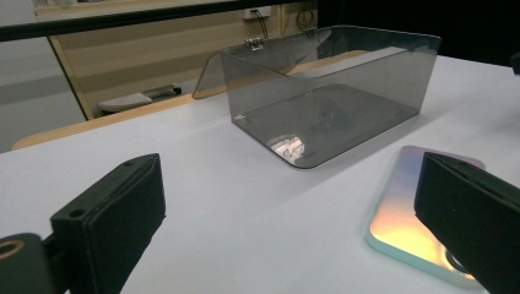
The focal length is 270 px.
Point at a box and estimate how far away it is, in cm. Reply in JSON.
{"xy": [328, 83], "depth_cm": 23.2}
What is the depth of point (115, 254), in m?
0.063
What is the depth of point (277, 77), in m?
0.239
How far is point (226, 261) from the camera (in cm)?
19.3
